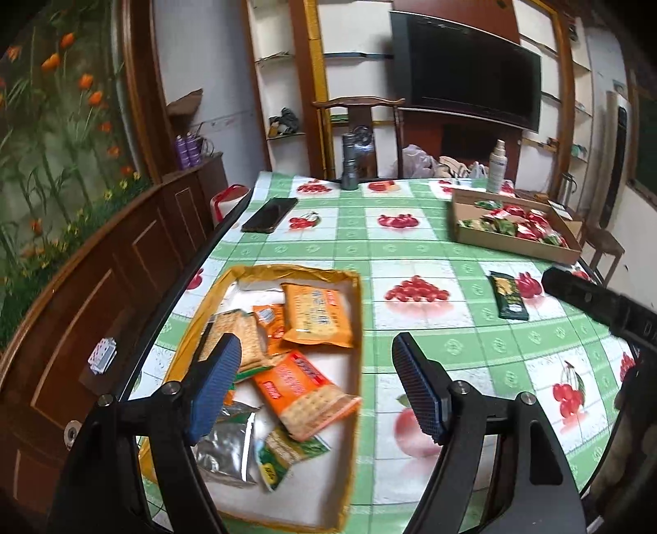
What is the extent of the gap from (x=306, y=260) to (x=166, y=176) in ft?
4.383

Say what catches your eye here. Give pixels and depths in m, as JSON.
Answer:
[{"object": "spray bottle", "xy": [497, 166], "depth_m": 0.489}, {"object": "silver packet", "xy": [226, 448], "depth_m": 0.165}, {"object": "black phone", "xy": [269, 216], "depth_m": 0.555}, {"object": "grey flashlight", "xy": [351, 164], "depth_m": 0.619}, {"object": "green packet", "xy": [288, 452], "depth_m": 0.171}, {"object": "yellow-rimmed tray", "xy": [288, 271], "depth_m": 0.344}]

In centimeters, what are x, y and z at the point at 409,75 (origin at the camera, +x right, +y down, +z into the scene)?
(55.6, -116.2, 111.1)

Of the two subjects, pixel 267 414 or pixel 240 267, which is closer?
pixel 267 414

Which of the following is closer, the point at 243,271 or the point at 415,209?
the point at 243,271

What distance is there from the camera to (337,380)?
245 millimetres

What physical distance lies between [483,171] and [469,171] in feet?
0.566

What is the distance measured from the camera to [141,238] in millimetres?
1025

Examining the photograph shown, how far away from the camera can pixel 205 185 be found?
1.427 meters

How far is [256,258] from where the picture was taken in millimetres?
441

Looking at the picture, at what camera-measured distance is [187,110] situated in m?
1.203

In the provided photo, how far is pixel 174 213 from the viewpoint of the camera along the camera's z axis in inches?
49.89

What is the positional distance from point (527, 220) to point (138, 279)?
4.806ft

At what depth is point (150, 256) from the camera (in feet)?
3.591

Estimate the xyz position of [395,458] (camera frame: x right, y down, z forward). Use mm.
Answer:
(72, 170, 174)

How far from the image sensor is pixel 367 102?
0.982 metres

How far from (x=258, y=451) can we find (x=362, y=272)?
11.21 inches

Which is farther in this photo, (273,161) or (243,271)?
(273,161)
